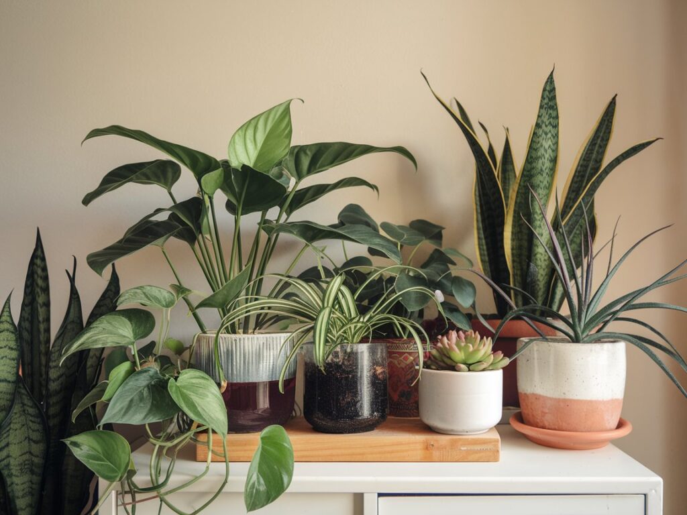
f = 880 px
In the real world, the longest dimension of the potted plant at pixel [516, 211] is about 492 millimetres.
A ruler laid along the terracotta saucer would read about 148 millimetres.
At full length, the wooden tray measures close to 377 millimetres.
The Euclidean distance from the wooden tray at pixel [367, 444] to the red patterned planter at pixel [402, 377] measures 154 millimetres.
